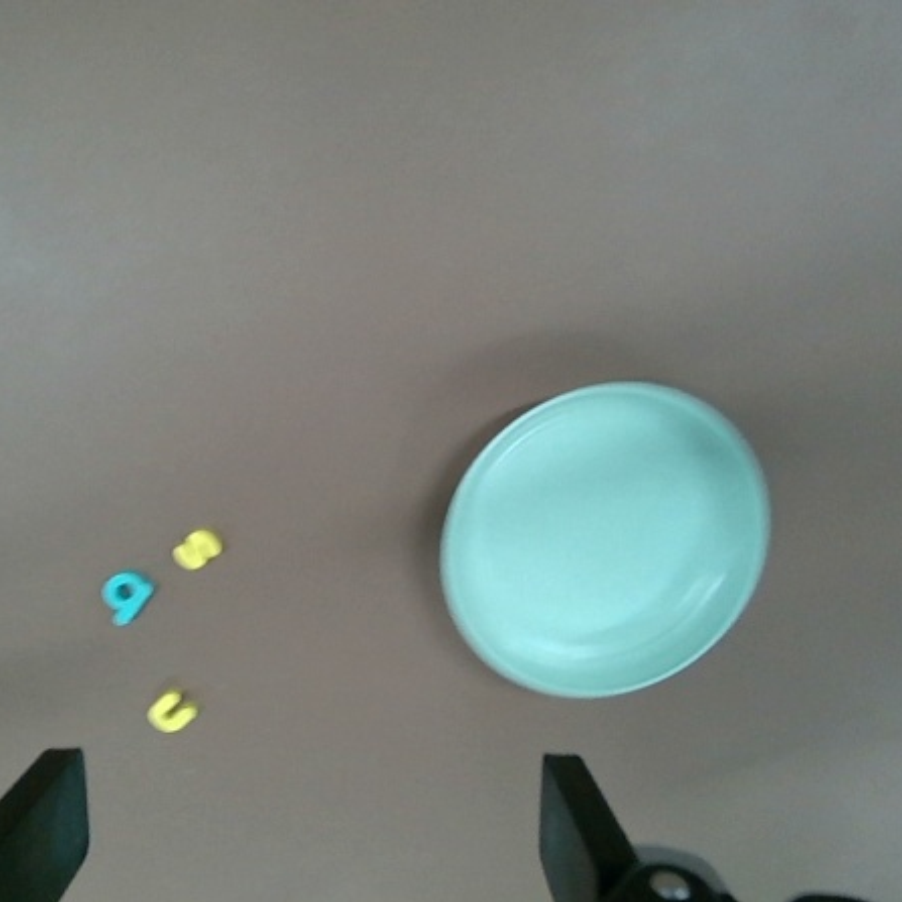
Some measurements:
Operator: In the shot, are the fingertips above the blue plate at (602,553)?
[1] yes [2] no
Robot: 2
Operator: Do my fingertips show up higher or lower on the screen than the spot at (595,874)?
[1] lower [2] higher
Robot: 2
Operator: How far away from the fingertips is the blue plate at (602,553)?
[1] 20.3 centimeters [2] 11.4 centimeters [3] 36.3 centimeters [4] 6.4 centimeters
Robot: 3
